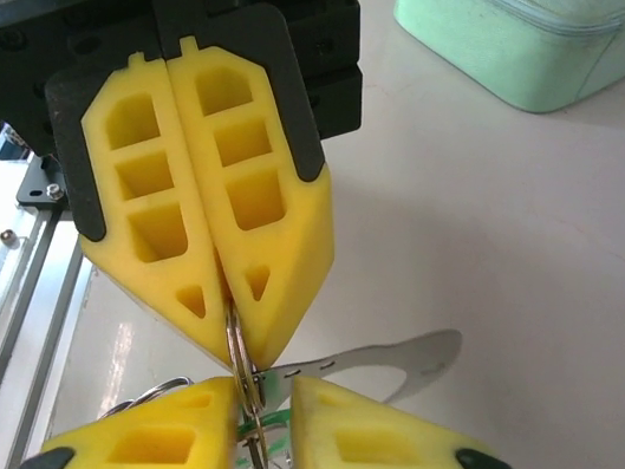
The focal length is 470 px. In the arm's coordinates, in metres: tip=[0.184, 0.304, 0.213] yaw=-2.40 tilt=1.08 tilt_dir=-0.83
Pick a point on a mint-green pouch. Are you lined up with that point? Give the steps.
Mint-green pouch: pixel (521, 23)
Spot straight below the gripper: (265, 399)
Error right in the image: about 0.217 m
Error up in the image: about 0.342 m
Image right, in the arm's axes = (cos(yaw), sin(yaw)) = (cos(-2.40), sin(-2.40)) = (-0.737, -0.675)
Image up, in the arm's axes = (-sin(yaw), cos(yaw)) = (0.675, -0.737)
Move = error right * image right + error up * image up = 0.217 * (-0.737, -0.675) + 0.342 * (0.675, -0.737) = (0.071, -0.399) m
Goal = tip + move = (0.184, 0.304) + (0.071, -0.399) = (0.255, -0.095) m
Distance to move = sqrt(0.071^2 + (-0.399)^2) = 0.405 m
Lined up (within 0.02 m)? 0.405 >= 0.02, so no
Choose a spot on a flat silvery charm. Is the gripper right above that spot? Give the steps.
Flat silvery charm: pixel (379, 362)
Spot straight below the gripper: (265, 399)
Error right in the image: about 0.076 m
Error up in the image: about 0.080 m
Image right, in the arm's axes = (cos(yaw), sin(yaw)) = (cos(-2.40), sin(-2.40)) = (-0.737, -0.675)
Image up, in the arm's axes = (-sin(yaw), cos(yaw)) = (0.675, -0.737)
Move = error right * image right + error up * image up = 0.076 * (-0.737, -0.675) + 0.080 * (0.675, -0.737) = (-0.002, -0.110) m
Goal = tip + move = (0.184, 0.304) + (-0.002, -0.110) = (0.182, 0.194) m
Distance to move = sqrt((-0.002)^2 + (-0.110)^2) = 0.110 m
Lined up (within 0.02 m)? 0.110 >= 0.02, so no
